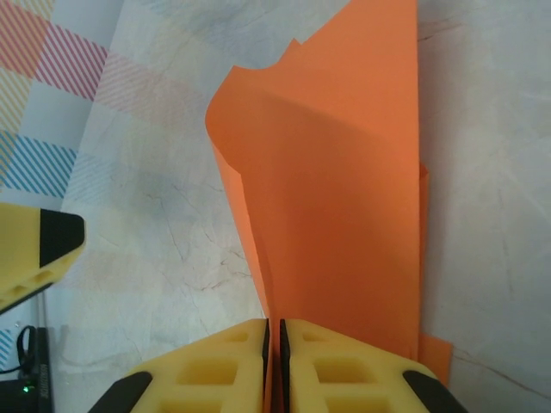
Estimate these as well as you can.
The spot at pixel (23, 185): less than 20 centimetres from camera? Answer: No
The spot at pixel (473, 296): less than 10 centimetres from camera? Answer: Yes
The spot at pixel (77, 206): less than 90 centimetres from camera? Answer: Yes
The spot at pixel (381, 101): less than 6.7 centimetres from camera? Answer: No
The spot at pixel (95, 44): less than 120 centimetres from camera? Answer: Yes
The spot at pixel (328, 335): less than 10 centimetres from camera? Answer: Yes
